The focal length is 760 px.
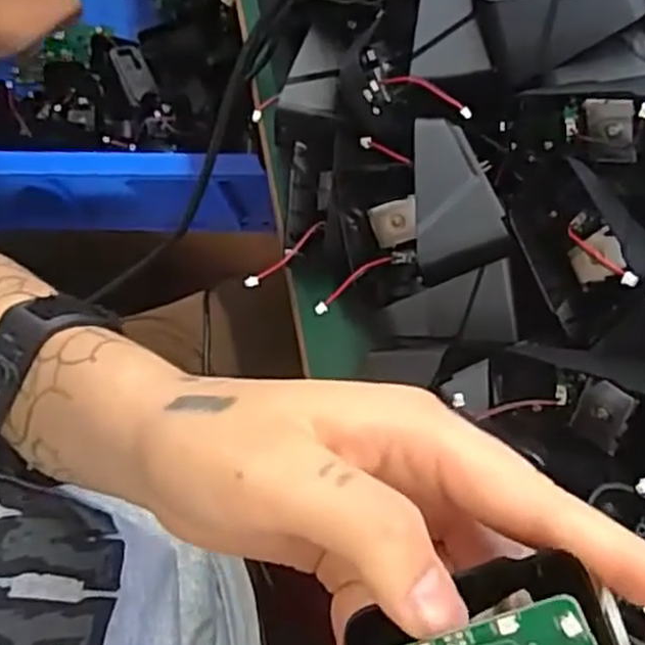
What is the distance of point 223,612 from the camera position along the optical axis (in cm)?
41.9

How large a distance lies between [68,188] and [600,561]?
623 millimetres

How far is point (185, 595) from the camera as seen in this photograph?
1.243 ft

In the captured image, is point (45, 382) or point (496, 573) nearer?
point (496, 573)

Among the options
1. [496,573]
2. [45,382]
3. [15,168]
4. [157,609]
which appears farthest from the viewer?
[15,168]

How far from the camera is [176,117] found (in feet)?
2.227

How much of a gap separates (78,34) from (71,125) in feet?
0.493

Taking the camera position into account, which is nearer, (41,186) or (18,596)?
(18,596)

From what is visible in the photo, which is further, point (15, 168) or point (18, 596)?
point (15, 168)

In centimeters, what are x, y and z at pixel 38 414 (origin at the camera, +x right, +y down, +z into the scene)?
(-9.7, 3.1, 27.4)

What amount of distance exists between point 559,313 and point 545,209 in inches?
1.80

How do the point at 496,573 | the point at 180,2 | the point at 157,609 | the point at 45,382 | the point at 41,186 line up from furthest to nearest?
the point at 180,2 > the point at 41,186 > the point at 157,609 > the point at 45,382 > the point at 496,573

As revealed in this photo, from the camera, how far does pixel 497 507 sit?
0.184 metres

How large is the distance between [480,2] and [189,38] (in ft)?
1.623

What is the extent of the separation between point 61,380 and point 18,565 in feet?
0.218

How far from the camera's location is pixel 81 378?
0.253m

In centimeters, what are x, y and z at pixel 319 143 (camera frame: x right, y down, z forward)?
(-0.1, -8.9, 37.2)

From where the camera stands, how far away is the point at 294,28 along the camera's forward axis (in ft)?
1.305

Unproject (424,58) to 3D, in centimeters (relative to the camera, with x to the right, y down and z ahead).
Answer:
(4.5, -11.5, 32.0)

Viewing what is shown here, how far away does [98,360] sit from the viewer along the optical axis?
25.5 cm

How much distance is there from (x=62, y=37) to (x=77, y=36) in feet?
0.048

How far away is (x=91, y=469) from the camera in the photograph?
0.870 feet

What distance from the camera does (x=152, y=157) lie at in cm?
61.7
